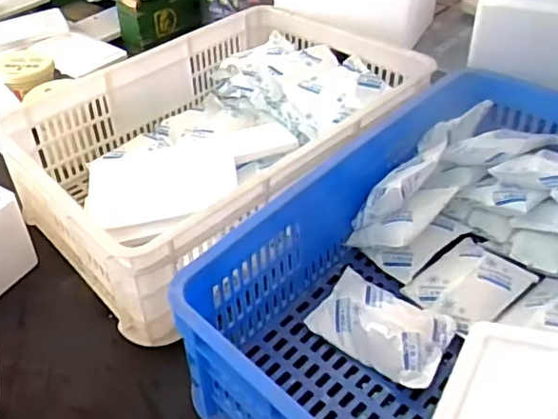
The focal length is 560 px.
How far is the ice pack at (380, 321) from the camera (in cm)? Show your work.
Edges: (321, 302), (441, 361)
Actual span ≈ 15.9 cm
Span in pixels = sqrt((441 - 321)^2 + (361 - 302)^2) = 134 px
Distance from the camera = focal length * actual span / span in pixels = 560 * 15.9 / 134 = 66.4 cm
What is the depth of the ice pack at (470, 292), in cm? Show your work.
Edges: (401, 292), (538, 277)
Actual span ≈ 17.3 cm
Span in pixels = sqrt((538 - 401)^2 + (292 - 277)^2) = 138 px
Distance from the camera = focal length * actual span / span in pixels = 560 * 17.3 / 138 = 70.2 cm
